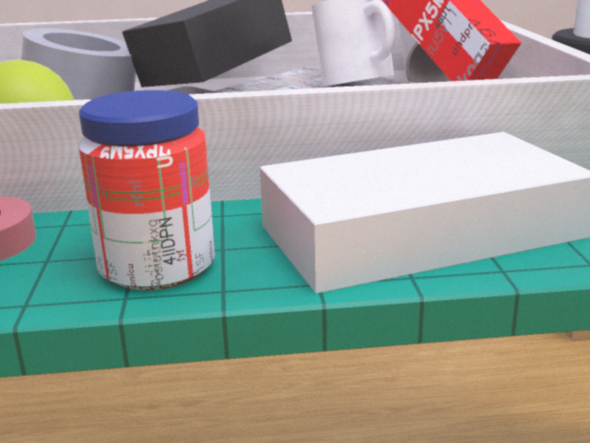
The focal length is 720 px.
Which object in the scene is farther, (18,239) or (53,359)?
(18,239)

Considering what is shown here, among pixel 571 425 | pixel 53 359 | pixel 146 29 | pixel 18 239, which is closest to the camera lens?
pixel 53 359

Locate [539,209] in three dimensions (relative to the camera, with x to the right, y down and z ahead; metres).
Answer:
(0.144, -0.007, 0.421)

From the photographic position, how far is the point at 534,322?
0.40 m

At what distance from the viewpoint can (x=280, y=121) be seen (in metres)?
0.50

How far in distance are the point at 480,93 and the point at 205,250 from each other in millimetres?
234

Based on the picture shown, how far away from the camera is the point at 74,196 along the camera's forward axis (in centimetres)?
50.3

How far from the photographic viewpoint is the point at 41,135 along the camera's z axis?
484 millimetres

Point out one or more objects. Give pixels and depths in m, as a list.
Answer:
- jar (147, 187): 0.368 m
- box (422, 208): 0.392 m
- mug (353, 40): 0.659 m

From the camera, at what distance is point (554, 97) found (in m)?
0.51

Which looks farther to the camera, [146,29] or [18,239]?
[146,29]

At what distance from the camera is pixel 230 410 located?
1.47m

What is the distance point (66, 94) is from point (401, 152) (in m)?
0.28

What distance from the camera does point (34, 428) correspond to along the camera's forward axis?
1.44 m

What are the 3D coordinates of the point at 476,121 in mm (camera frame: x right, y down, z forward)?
(130, -72, 514)

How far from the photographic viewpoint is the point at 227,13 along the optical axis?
687mm

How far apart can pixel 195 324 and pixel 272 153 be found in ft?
0.56

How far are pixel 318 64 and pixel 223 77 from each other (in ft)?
0.38
